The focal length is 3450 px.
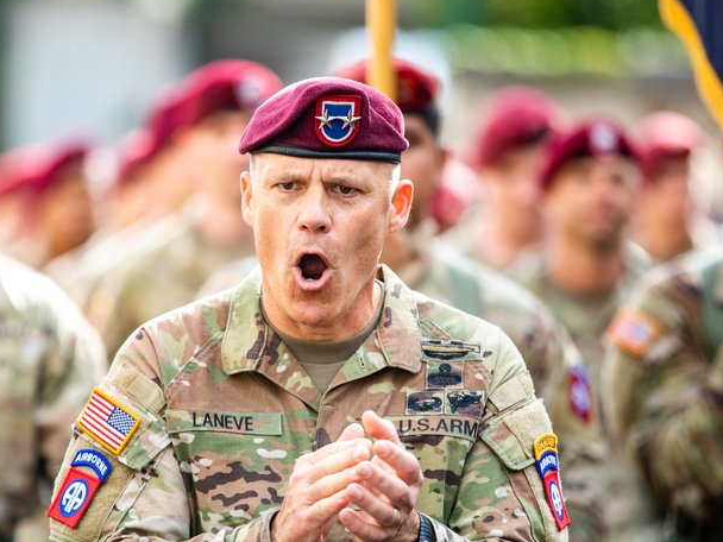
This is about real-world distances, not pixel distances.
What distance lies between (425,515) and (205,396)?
687mm

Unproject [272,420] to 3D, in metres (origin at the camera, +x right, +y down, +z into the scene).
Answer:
(-0.19, 0.33, 7.52)

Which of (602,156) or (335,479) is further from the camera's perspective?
(602,156)

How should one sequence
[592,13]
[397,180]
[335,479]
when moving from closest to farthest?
[335,479] < [397,180] < [592,13]

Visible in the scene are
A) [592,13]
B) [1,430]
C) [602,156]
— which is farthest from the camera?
[592,13]

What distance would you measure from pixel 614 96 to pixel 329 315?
1237 inches

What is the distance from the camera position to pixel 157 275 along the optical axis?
16045 mm

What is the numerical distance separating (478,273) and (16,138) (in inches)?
2011

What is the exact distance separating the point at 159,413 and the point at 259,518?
65 cm

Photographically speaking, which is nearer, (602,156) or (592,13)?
(602,156)

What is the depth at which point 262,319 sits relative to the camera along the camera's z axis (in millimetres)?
7715

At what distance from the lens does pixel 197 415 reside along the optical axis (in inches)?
295

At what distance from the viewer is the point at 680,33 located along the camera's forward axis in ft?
42.2

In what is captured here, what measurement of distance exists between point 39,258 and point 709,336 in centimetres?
1158

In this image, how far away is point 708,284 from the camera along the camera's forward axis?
1218 cm

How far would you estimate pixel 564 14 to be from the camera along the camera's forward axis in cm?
6096

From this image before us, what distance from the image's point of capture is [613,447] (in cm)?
1486

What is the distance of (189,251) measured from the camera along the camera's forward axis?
16.5 m

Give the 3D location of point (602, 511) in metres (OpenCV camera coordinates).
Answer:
(0.86, 0.86, 12.40)

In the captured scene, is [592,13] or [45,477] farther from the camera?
[592,13]

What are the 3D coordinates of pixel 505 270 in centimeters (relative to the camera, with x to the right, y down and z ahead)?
(84, 0, 2013)

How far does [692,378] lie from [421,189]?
1.16 m

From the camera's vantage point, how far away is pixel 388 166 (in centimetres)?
746
